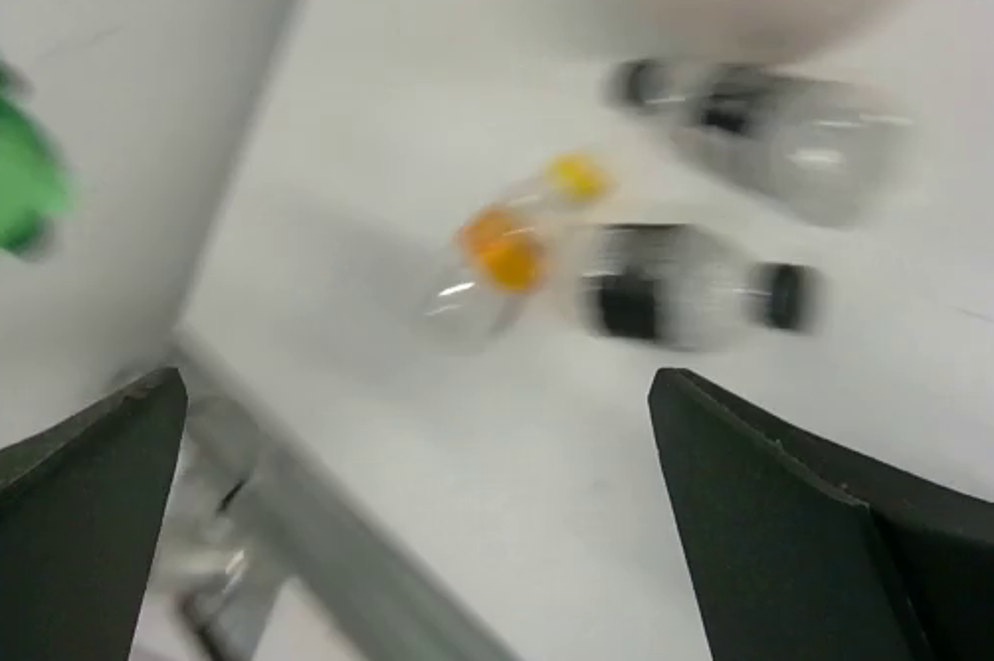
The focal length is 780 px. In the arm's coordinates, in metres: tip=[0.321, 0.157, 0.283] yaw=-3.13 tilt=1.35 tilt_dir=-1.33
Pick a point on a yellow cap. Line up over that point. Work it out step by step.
Yellow cap: pixel (577, 173)
Going straight down, the gripper lands at: (900, 497)
Error right in the picture ≈ -0.125 m
Error up in the picture ≈ 0.201 m
Picture right, in the arm's axes = (cos(yaw), sin(yaw)) = (cos(-3.13), sin(-3.13)) = (-1.000, -0.012)
Picture up, in the arm's axes = (-sin(yaw), cos(yaw)) = (0.012, -1.000)
Move = error right × picture right + error up × picture up = -0.125 × (-1.000, -0.012) + 0.201 × (0.012, -1.000) = (0.127, -0.200) m
Goal = tip + move = (0.321, 0.157) + (0.127, -0.200) = (0.448, -0.043) m
Distance to move = √(0.127² + (-0.200)²) = 0.237 m
Already lined up (within 0.02 m)? 0.237 ≥ 0.02, so no
